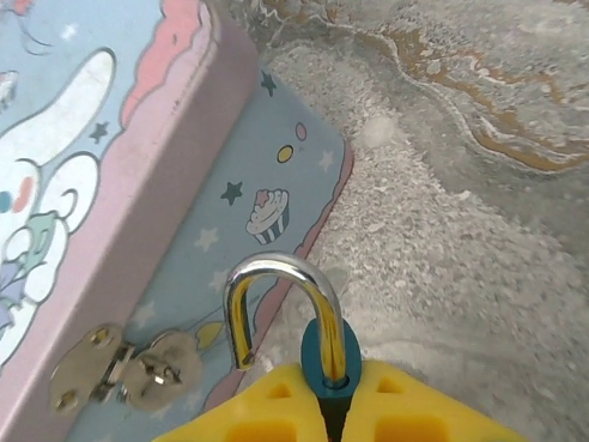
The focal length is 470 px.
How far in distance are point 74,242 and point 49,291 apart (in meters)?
0.012

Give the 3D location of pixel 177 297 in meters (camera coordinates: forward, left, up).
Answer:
(0.121, 0.029, -0.019)

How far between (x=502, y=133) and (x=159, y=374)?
11.9 cm

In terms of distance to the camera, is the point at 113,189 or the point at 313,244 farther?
the point at 313,244

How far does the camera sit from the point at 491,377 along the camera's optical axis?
12.1 cm

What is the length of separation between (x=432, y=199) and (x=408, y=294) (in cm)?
3.0

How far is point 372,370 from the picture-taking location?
0.287 ft

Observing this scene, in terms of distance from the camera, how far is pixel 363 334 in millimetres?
143

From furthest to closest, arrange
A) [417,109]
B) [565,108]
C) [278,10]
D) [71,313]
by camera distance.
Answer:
[278,10] > [417,109] > [565,108] > [71,313]

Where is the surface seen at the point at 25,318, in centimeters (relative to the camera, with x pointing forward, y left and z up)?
(10.8, 6.0, -2.2)

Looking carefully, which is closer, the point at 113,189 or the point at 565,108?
the point at 113,189

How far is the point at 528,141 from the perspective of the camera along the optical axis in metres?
0.132

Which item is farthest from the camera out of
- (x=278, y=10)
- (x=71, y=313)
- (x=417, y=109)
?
(x=278, y=10)

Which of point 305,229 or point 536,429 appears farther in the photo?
point 305,229

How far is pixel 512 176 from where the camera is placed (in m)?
0.132

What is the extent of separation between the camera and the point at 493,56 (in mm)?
146

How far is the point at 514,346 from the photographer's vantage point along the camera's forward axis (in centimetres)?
12.0

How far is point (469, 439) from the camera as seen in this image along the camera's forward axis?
63 millimetres

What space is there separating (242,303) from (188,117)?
0.043 metres

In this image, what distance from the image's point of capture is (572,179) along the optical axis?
123 mm

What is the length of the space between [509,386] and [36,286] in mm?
118

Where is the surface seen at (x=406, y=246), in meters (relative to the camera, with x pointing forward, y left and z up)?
(0.144, -0.035, -0.008)

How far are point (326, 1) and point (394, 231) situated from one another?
10.6 centimetres
